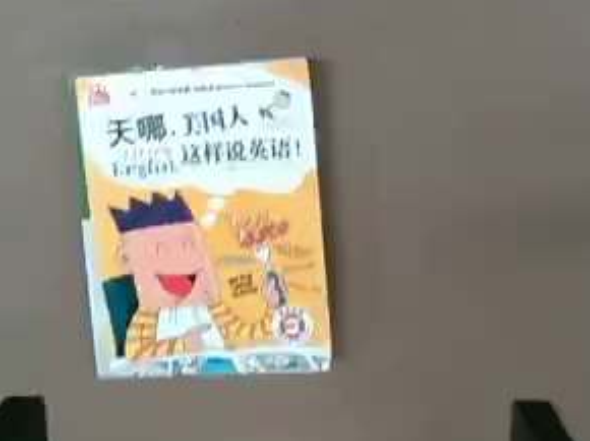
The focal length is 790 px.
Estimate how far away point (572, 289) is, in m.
0.608
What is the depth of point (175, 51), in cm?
60.5
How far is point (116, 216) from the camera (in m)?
0.599
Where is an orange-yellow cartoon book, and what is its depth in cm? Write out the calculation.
Location: (202, 214)
Opposite edges: (188, 69), (214, 373)
Span in pixels = √((214 - 188)² + (373 - 69)²) = 305 px
Physical span ≈ 23.6 cm
Depth = focal length · physical span / span in pixels = 790 · 23.6 / 305 = 61.1 cm
